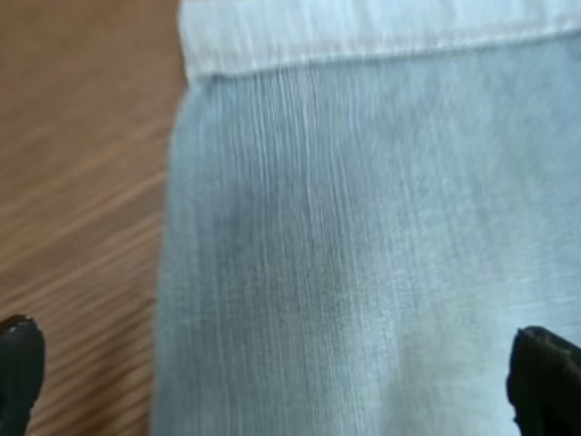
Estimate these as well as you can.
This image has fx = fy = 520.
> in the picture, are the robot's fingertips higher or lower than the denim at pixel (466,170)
lower
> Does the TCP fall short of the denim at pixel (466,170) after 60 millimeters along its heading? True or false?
true
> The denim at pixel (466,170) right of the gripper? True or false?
true
